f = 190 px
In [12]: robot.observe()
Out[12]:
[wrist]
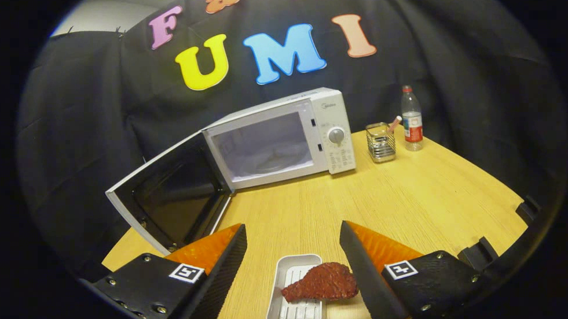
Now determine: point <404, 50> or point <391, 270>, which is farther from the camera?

Farther: point <404, 50>

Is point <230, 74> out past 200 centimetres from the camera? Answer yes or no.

No.

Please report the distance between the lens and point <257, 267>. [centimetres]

Estimated at 28.9 centimetres.

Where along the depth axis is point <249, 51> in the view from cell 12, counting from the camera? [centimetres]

Somewhere near 75.7 centimetres.

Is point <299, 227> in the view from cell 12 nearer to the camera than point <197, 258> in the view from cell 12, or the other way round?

Point <197, 258> in the view from cell 12.

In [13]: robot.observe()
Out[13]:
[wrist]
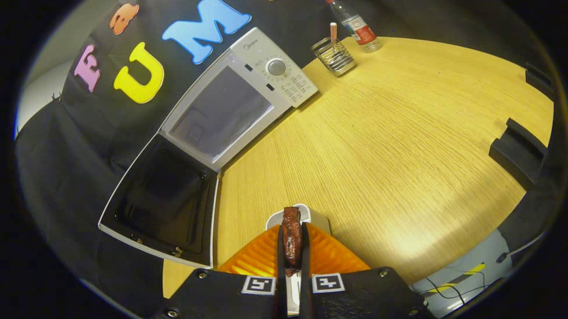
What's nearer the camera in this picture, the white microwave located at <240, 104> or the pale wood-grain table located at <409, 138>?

That's the pale wood-grain table.

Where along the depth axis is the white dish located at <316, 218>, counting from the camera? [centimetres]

19.7 centimetres or so.

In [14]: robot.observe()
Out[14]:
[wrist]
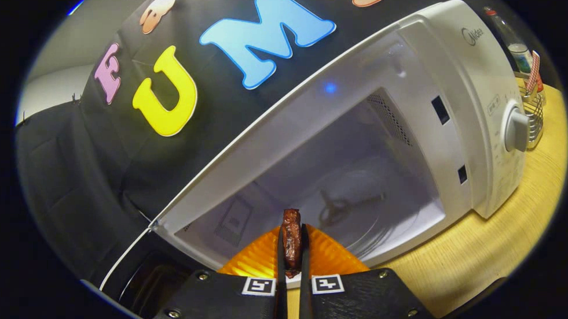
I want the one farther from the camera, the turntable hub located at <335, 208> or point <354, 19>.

It would be point <354, 19>.

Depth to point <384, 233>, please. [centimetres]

The camera is 19.5 centimetres from point <384, 233>.

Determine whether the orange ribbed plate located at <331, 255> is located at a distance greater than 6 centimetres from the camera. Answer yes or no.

Yes.

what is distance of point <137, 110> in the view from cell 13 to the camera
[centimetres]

Looks like 74.2 centimetres.

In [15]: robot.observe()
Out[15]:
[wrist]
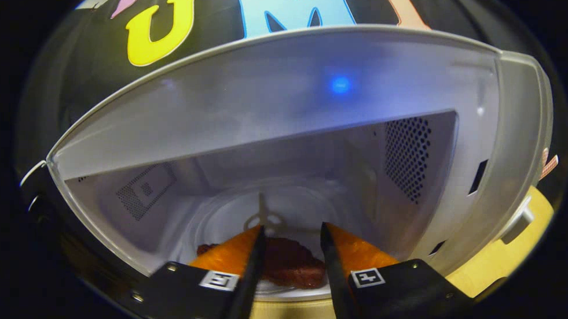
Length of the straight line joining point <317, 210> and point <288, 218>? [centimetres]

Looks like 4.1 centimetres.

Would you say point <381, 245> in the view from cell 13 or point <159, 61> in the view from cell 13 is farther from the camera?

The more distant is point <159, 61> in the view from cell 13.

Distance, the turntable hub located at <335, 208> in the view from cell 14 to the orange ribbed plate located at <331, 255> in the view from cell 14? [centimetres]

Close to 21.6 centimetres.

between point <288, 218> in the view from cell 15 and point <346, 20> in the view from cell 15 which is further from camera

Point <346, 20> in the view from cell 15 sits farther back.

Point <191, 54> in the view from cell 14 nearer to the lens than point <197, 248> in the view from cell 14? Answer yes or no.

No.

